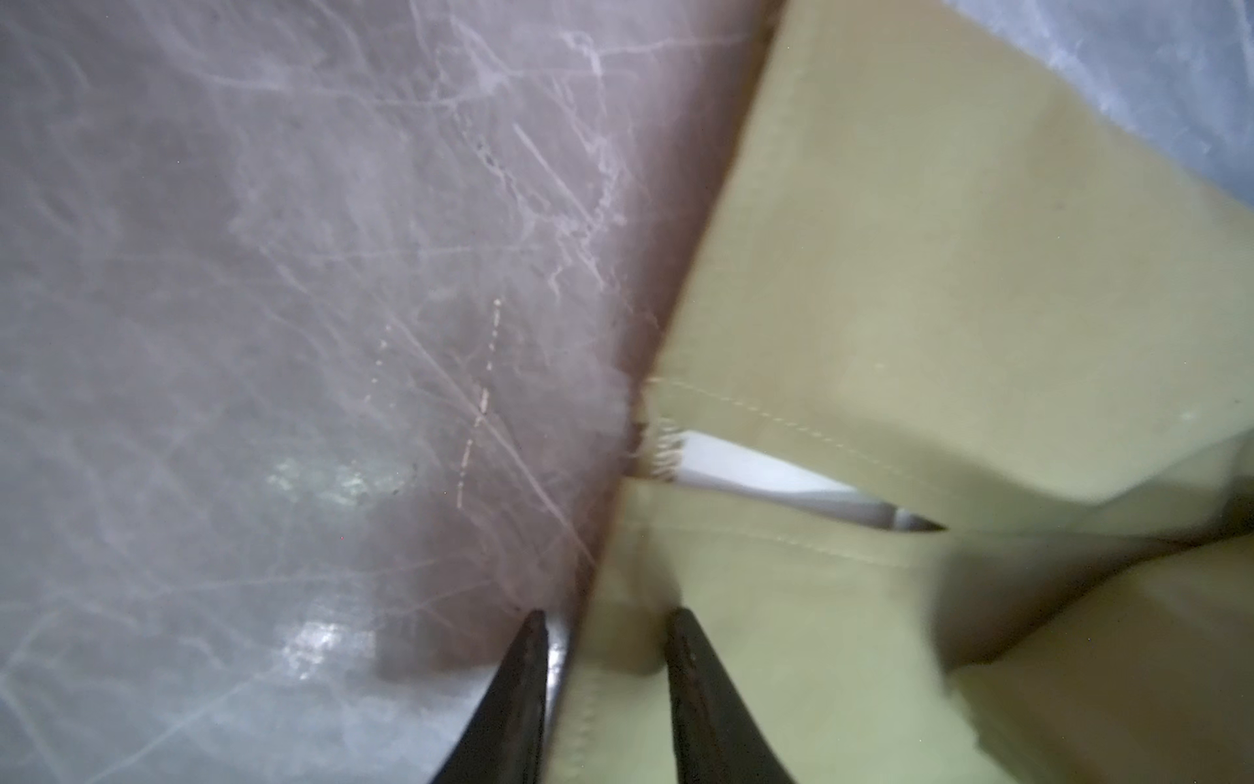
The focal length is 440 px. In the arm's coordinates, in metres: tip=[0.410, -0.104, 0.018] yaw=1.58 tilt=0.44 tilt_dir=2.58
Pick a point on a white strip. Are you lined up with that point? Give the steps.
White strip: pixel (781, 485)
Going straight down, the gripper lands at: (602, 624)
Error right in the picture ≈ 0.042 m
Error up in the picture ≈ 0.027 m
Picture right, in the arm's axes = (cos(yaw), sin(yaw)) = (cos(1.58), sin(1.58)) = (-0.009, 1.000)
Picture up, in the arm's axes = (-sin(yaw), cos(yaw)) = (-1.000, -0.009)
Move = error right × picture right + error up × picture up = 0.042 × (-0.009, 1.000) + 0.027 × (-1.000, -0.009) = (-0.027, 0.042) m
Goal = tip + move = (0.410, -0.104) + (-0.027, 0.042) = (0.383, -0.062) m
Distance to move = √((-0.027)² + 0.042²) = 0.050 m
Lined up (within 0.02 m)? 0.050 ≥ 0.02, so no
